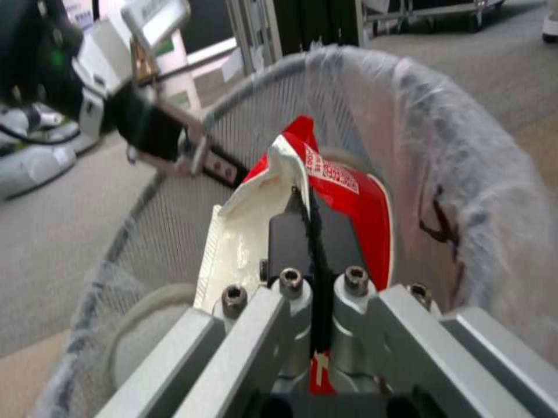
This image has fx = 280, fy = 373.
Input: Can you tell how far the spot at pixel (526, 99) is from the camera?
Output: 1.077 metres
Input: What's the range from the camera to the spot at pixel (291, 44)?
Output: 1.380 metres
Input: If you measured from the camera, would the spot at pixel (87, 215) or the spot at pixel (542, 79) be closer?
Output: The spot at pixel (542, 79)
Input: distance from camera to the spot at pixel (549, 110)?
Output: 0.971 metres
